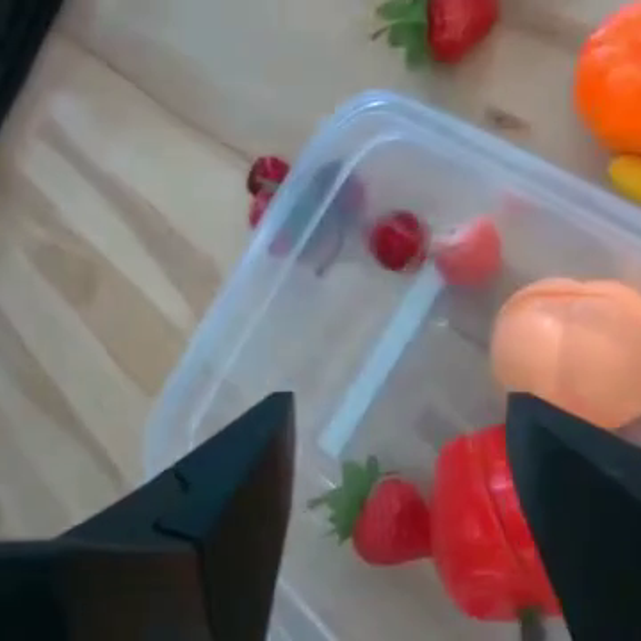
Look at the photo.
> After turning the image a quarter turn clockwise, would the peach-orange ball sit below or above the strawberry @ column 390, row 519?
below
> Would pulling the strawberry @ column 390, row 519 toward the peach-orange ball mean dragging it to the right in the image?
yes
